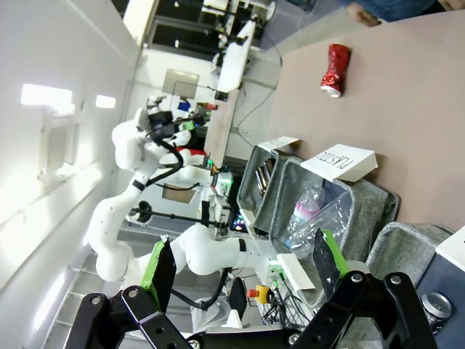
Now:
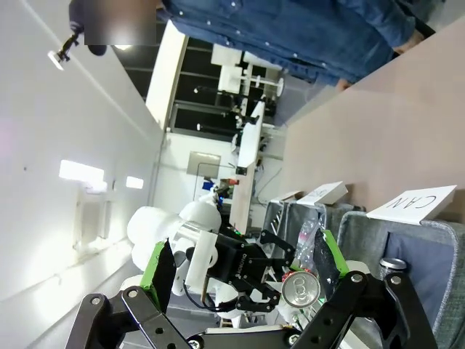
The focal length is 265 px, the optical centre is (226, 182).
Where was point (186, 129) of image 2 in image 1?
[164, 45]
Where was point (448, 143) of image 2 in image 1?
out of view
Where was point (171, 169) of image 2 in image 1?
[146, 86]
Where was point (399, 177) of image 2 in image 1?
out of view
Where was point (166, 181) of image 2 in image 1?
[140, 100]
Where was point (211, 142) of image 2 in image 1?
[191, 61]
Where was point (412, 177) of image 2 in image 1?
out of view
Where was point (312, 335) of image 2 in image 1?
on the gripper
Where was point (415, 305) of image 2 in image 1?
on the gripper
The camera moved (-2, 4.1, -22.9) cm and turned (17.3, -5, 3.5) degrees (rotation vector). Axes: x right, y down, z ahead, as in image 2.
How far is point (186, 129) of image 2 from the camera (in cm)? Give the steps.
Same point in image 1: (164, 45)
Lens distortion: too large to triangulate
Depth ≈ 474.7 cm
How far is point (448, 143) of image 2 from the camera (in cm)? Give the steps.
Same point in image 1: out of view, so can't triangulate
Depth ≈ 27.0 cm
